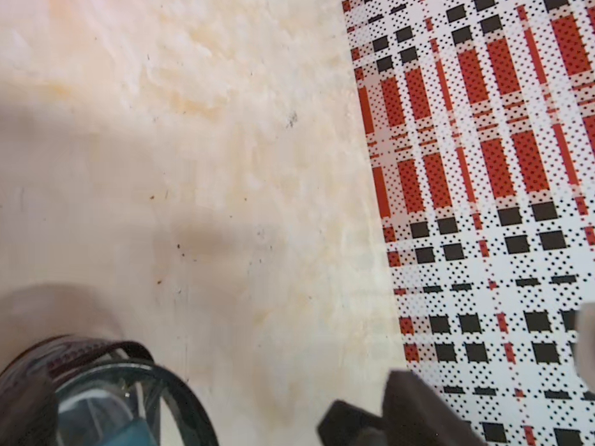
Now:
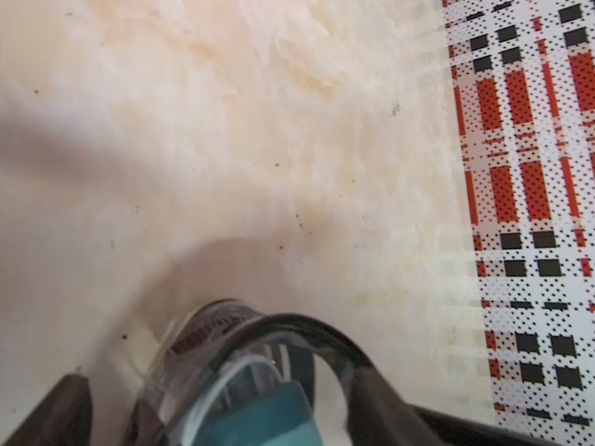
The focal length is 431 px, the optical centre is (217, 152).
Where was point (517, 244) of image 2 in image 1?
[425, 232]
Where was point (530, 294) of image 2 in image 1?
[439, 278]
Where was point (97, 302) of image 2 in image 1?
out of view
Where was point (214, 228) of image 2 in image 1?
[73, 277]
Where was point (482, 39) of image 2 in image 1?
[383, 40]
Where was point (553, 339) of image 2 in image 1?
[461, 318]
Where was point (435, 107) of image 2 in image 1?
[337, 111]
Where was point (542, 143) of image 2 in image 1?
[440, 135]
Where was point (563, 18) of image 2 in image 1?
[450, 18]
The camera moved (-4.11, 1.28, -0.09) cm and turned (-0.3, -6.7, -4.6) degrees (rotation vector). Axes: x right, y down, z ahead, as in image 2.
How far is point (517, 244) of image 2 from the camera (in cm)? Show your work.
Same point in image 1: (425, 232)
Lens distortion: small, but non-square pixels can throw off triangulation
Depth ≈ 53.4 cm
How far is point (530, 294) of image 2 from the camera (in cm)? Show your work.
Same point in image 1: (439, 278)
Lens distortion: small, but non-square pixels can throw off triangulation
Depth ≈ 51.5 cm
